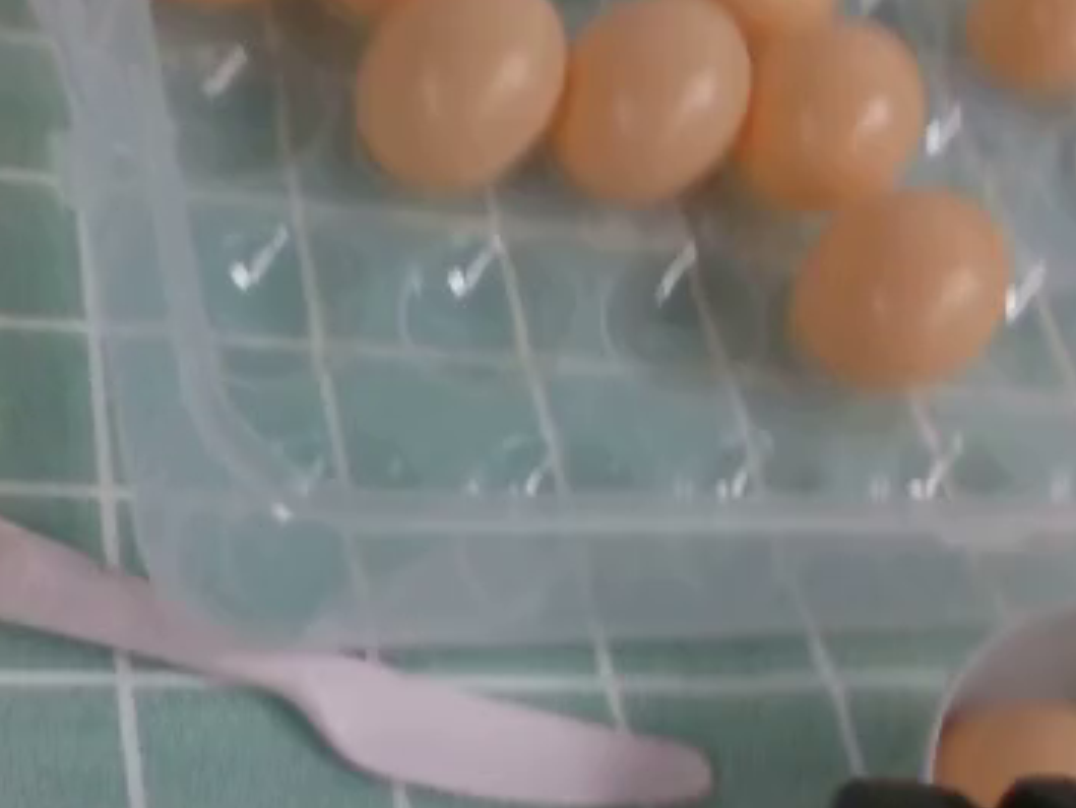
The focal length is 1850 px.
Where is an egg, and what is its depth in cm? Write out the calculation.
Pixel: (461, 68)
Endpoints: (359, 123), (566, 51)
Size in the image = sqrt((566 - 359)^2 + (123 - 51)^2) = 219 px
Actual size: about 4.6 cm
Distance = focal length * actual size / size in the image = 1850 * 4.6 / 219 = 38.9 cm
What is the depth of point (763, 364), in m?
0.405
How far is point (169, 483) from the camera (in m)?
0.311
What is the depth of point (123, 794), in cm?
31.5
